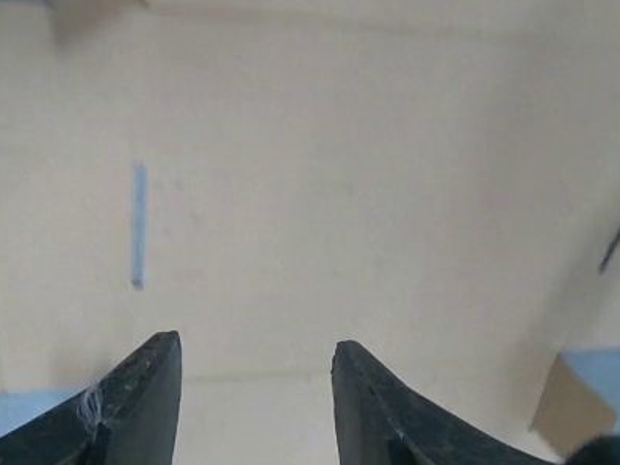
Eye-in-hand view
[INFO] distance camera to the point at x=508, y=367 (meters): 0.38
[INFO] camera depth of the point at x=93, y=68 (meters): 0.22
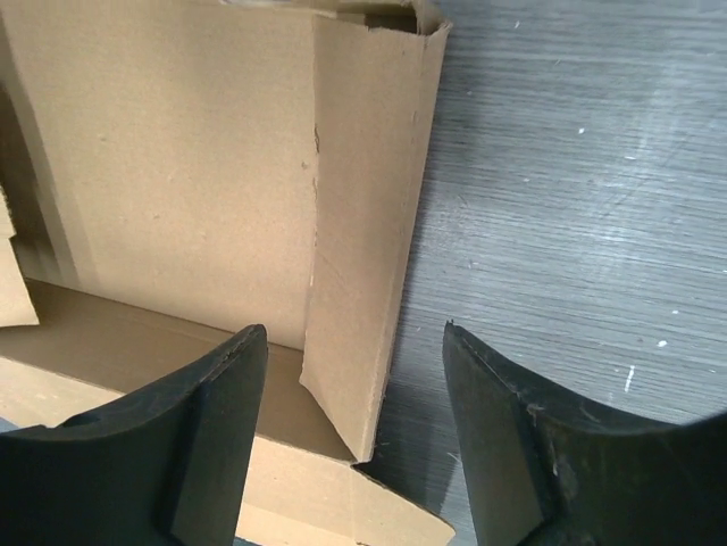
[INFO] distance camera to the point at x=656, y=229 (meters): 0.18
[INFO] camera depth of the point at x=158, y=338 (meters): 0.27
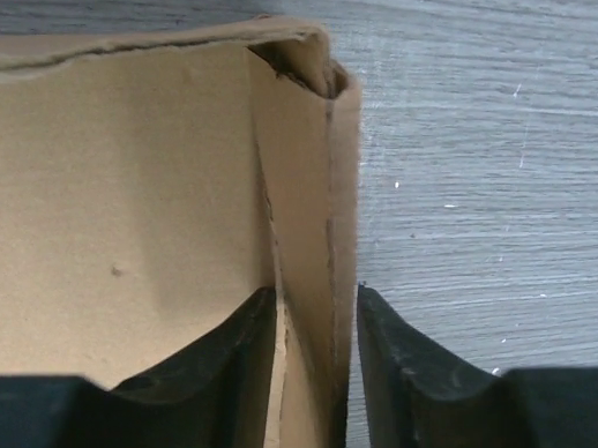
[INFO] distance camera to the point at x=136, y=4 (meters): 0.11
[INFO] camera depth of the point at x=268, y=298 (meters): 0.13
